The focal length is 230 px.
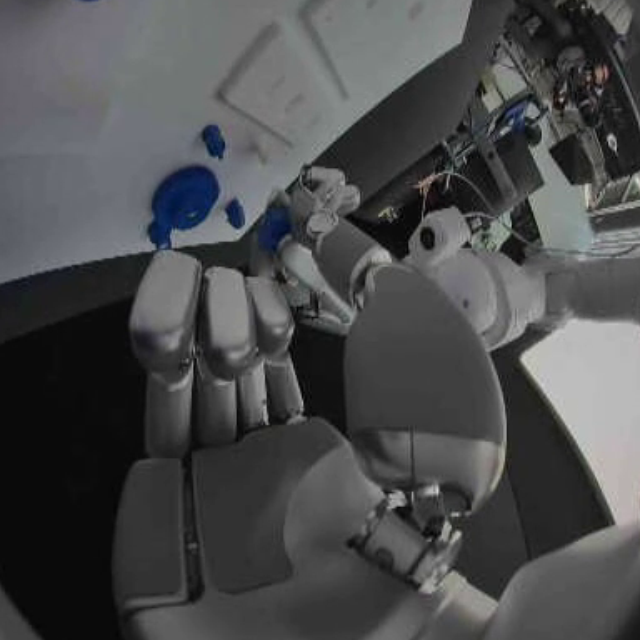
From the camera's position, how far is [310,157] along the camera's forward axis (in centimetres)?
24.8

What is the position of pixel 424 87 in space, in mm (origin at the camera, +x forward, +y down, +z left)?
(230, -258, -154)

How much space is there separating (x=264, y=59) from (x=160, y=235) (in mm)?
152

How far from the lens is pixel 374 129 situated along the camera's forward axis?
0.281 metres

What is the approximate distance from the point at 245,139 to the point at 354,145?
0.675ft

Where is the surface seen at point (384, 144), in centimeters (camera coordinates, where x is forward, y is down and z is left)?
(34.8, -25.2, -12.1)

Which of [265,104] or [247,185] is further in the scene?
[247,185]

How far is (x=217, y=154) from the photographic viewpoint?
5.08 inches

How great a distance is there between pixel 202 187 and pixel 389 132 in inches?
12.41

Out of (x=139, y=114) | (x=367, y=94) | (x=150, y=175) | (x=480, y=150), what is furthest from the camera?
(x=480, y=150)

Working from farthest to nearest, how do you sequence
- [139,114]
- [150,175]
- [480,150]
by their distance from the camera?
[480,150], [150,175], [139,114]

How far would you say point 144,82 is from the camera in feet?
0.214

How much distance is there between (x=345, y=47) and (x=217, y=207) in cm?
18.3

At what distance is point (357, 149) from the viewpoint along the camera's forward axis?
31.5 cm

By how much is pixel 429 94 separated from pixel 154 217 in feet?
1.292

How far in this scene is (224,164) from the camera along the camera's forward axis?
0.168 meters

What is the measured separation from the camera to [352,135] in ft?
0.889

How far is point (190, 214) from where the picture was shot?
166 mm

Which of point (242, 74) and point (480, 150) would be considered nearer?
point (242, 74)

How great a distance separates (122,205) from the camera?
0.404 feet

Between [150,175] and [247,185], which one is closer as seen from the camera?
[150,175]

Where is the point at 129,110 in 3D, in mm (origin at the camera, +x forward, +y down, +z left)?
(72, -89, 104)

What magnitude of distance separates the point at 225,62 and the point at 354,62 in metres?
0.108
